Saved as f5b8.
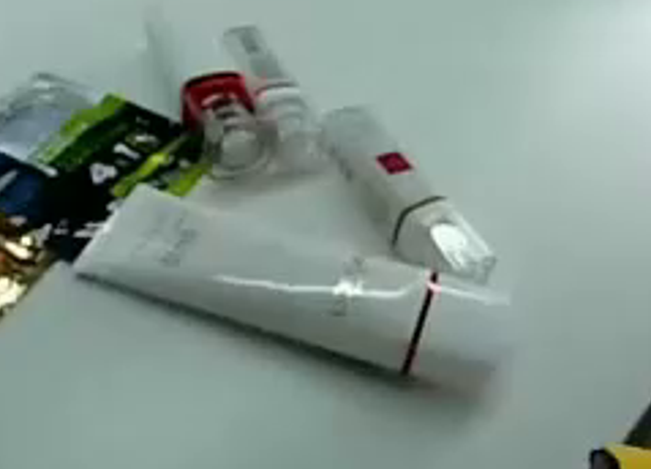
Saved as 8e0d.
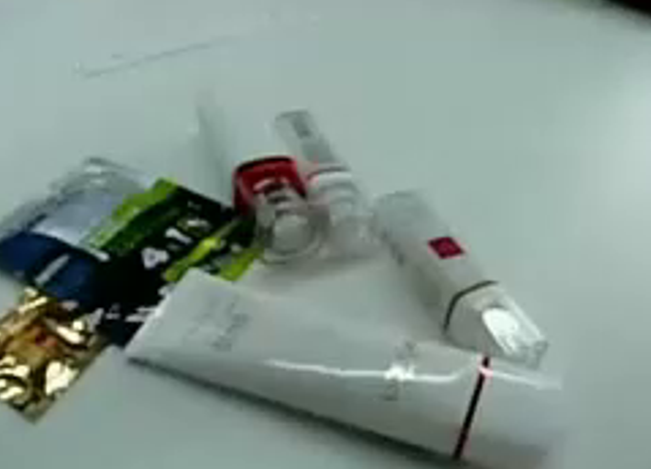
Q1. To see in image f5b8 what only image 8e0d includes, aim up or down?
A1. up

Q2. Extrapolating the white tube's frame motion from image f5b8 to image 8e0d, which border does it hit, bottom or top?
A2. bottom

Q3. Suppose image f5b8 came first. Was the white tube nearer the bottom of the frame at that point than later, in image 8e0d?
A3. no

